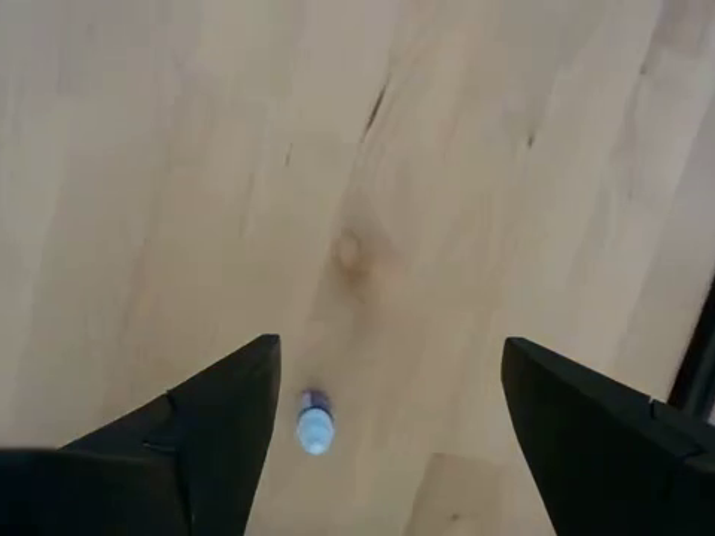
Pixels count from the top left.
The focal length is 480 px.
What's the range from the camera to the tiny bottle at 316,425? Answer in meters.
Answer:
0.243 metres
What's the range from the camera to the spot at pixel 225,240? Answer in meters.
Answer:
0.255 metres
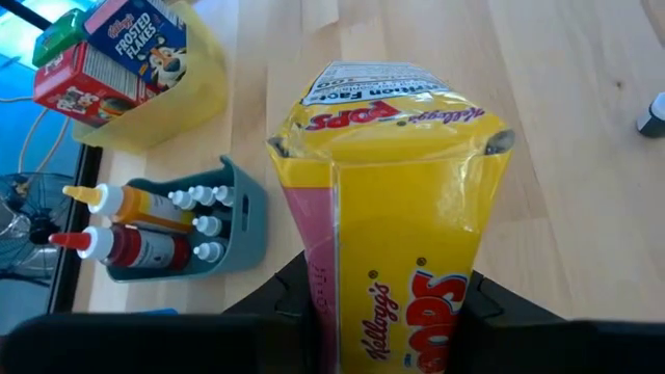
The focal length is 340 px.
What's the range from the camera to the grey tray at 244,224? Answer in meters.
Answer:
0.287 metres
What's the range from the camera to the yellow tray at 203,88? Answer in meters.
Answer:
0.370 metres
